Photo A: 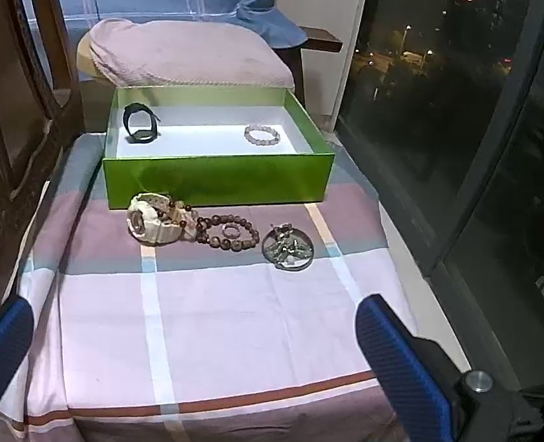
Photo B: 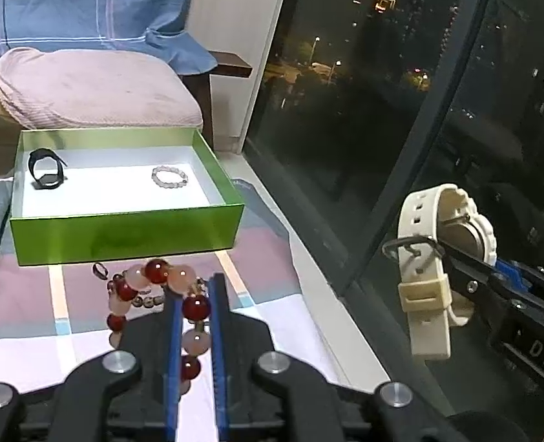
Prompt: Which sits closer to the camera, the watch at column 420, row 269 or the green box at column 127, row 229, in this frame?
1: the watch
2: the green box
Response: 1

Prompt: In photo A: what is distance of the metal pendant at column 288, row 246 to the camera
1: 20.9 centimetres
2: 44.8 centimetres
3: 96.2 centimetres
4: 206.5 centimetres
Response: 2

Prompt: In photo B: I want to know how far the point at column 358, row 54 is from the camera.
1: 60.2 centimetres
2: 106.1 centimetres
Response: 2

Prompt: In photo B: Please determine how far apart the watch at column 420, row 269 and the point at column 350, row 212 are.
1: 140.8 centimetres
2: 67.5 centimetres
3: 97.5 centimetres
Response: 3

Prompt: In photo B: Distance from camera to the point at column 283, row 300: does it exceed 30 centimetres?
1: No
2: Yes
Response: 2

